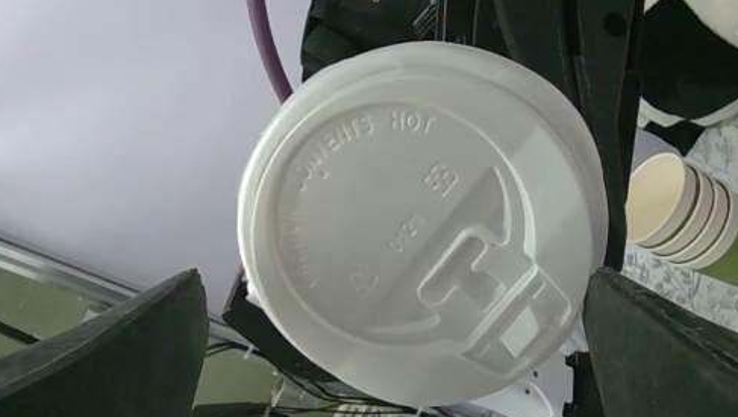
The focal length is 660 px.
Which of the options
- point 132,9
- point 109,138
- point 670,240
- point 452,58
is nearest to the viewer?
point 452,58

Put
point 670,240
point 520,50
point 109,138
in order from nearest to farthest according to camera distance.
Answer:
point 520,50
point 670,240
point 109,138

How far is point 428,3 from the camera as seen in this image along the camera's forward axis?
0.297 metres

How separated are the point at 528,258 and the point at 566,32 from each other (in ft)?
0.280

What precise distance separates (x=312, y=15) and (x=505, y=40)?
0.402 feet

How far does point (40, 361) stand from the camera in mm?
93

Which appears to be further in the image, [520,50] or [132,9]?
[132,9]

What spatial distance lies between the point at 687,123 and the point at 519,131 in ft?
2.466

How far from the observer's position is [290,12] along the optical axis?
2.512 feet

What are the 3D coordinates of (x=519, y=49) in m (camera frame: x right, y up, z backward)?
(0.044, 0.047, -0.191)

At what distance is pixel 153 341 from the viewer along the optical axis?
0.117 m

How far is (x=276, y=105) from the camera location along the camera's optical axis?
80.9 centimetres

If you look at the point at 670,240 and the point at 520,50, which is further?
the point at 670,240

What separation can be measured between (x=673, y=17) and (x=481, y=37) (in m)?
0.496

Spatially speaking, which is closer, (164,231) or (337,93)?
(337,93)

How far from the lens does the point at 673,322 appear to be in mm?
104

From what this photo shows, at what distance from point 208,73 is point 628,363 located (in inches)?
29.22

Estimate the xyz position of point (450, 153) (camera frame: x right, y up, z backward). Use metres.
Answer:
(0.017, 0.011, -0.136)

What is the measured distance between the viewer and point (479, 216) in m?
0.141

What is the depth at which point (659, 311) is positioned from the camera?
0.108m

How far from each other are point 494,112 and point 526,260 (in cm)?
3.4

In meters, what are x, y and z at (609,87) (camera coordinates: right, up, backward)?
(0.069, 0.035, -0.183)

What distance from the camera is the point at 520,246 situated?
0.143m
